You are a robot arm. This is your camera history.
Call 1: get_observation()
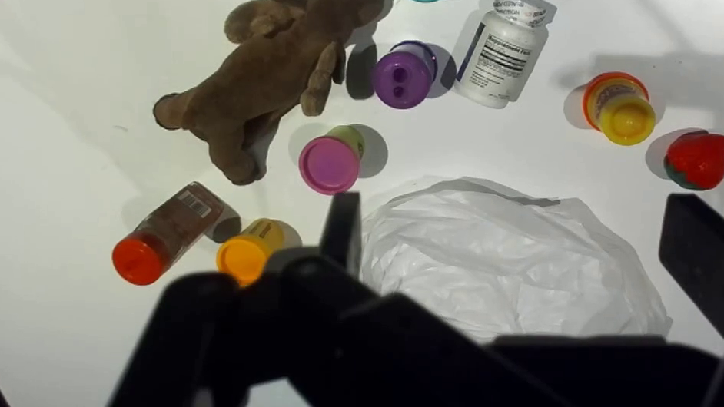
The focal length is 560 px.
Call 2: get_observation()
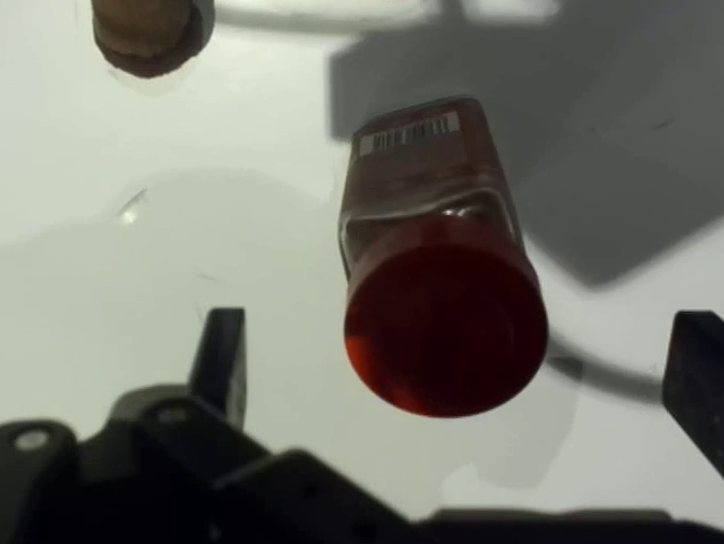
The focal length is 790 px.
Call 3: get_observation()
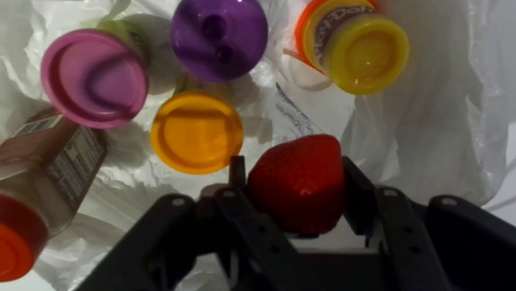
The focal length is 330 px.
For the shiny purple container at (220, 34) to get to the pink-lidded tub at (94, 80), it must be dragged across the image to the left.
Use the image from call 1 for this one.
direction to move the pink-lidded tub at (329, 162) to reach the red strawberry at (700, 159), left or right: right
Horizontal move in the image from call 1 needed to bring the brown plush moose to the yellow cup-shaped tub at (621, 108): right.
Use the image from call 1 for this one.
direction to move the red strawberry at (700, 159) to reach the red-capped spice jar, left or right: left
